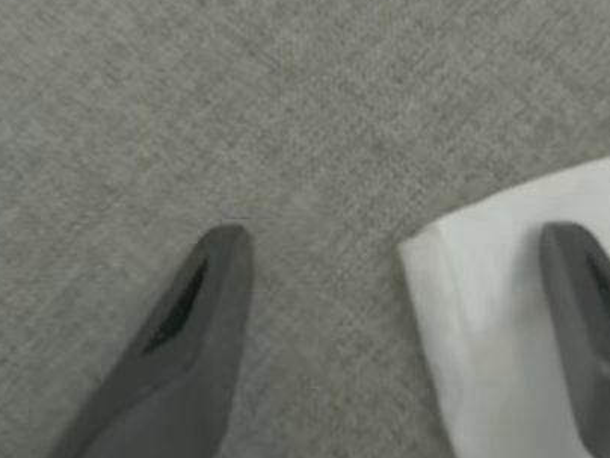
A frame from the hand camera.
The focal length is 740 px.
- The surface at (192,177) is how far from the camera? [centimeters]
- 10.4 centimetres.
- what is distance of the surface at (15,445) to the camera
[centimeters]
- 10.0 centimetres.
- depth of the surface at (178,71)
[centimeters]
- 10.7 centimetres.
